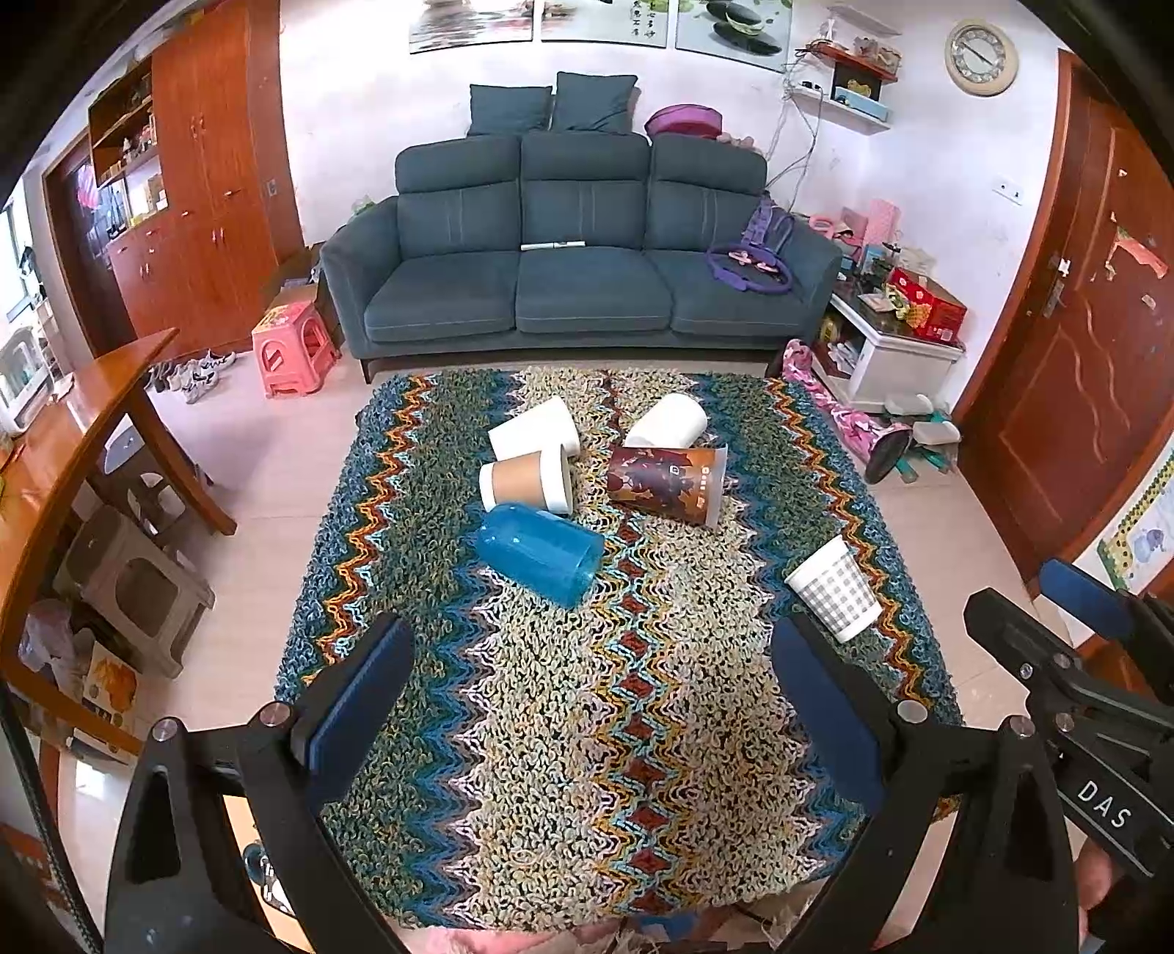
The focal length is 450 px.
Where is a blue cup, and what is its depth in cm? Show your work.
Pixel: (544, 551)
Endpoints: (521, 584), (555, 516)
Size in pixels = sqrt((555 - 521)^2 + (584 - 516)^2) = 76 px
Actual size ≈ 6.5 cm
Distance = focal length * actual size / size in pixels = 450 * 6.5 / 76 = 38.5 cm
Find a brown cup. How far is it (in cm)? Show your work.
Pixel: (679, 485)
Endpoints: (607, 474), (723, 488)
Size in pixels = sqrt((723 - 607)^2 + (488 - 474)^2) = 117 px
Actual size ≈ 11.2 cm
Distance = focal length * actual size / size in pixels = 450 * 11.2 / 117 = 43.1 cm
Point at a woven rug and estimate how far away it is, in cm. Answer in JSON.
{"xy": [609, 756], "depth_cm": 30.7}
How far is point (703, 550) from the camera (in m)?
0.444
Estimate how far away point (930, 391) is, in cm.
157.5
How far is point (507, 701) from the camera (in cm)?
33.3
